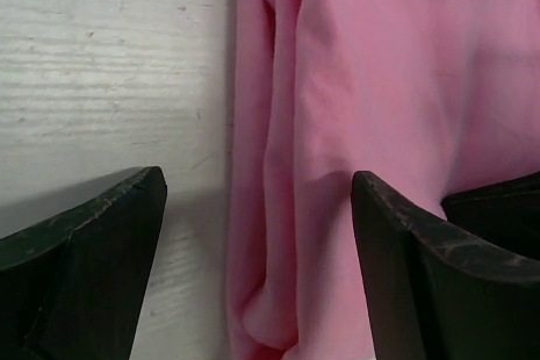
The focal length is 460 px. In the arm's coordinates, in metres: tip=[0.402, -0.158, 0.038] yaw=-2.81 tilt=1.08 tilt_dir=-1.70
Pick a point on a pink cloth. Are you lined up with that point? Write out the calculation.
Pink cloth: pixel (410, 43)
Where the gripper would land if lowered straight down: (216, 175)
Gap right in the picture ~ 0.090 m
Gap up in the picture ~ 0.057 m
Picture right, in the arm's axes = (cos(yaw), sin(yaw)) = (cos(-2.81), sin(-2.81)) = (-0.946, -0.326)
Picture up, in the arm's axes = (-sin(yaw), cos(yaw)) = (0.326, -0.946)
Move = gap right * picture right + gap up * picture up = 0.090 * (-0.946, -0.326) + 0.057 * (0.326, -0.946) = (-0.067, -0.083) m
New position = tip + move = (0.402, -0.158) + (-0.067, -0.083) = (0.335, -0.241) m
Distance to move = sqrt((-0.067)**2 + (-0.083)**2) = 0.107 m
Lined up (within 0.02 m)? 0.107 >= 0.02, so no
